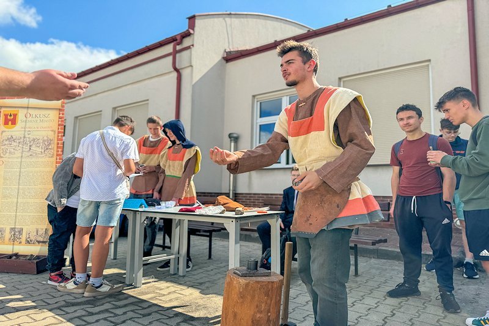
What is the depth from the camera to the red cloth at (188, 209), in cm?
401.2
